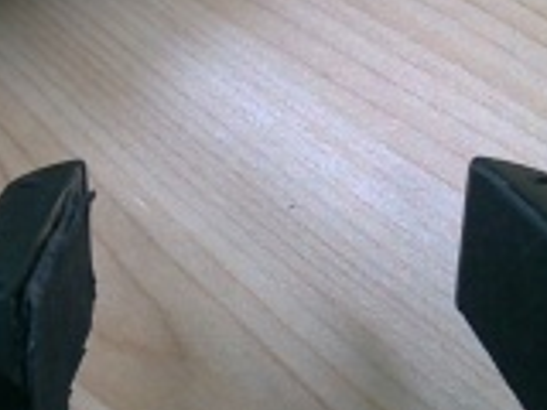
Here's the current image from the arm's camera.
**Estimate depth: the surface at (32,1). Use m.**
about 0.146 m

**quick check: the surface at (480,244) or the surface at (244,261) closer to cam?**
the surface at (480,244)

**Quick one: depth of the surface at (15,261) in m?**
about 0.070 m

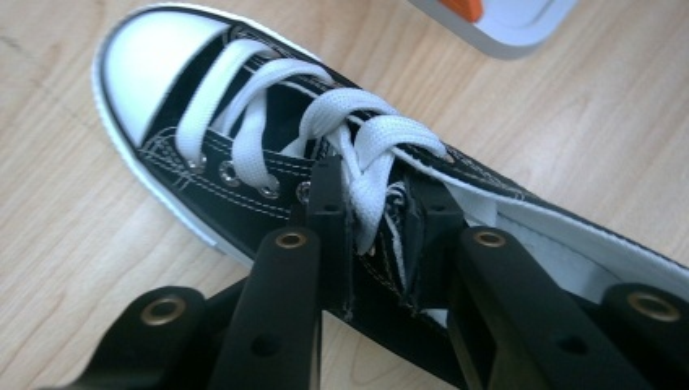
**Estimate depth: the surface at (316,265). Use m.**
about 0.070 m

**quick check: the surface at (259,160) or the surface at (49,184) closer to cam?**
the surface at (259,160)

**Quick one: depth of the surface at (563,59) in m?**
about 0.176 m

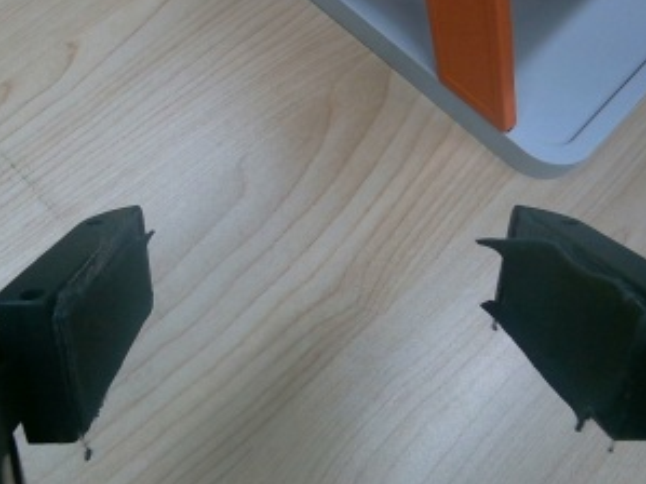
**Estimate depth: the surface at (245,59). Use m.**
about 0.215 m

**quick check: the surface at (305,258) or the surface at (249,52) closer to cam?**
the surface at (305,258)

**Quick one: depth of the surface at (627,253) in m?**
about 0.086 m

